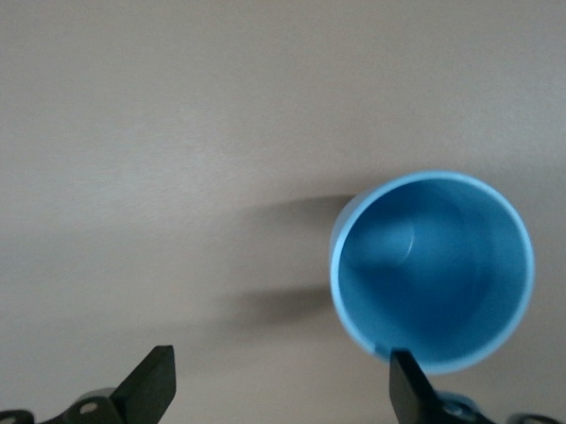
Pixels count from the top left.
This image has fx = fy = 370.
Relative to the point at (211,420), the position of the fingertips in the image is higher.
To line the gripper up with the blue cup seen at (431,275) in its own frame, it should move 8.6cm to the right and 3.1cm up.
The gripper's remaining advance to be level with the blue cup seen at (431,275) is 5.7cm.
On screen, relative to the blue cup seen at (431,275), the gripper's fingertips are lower.
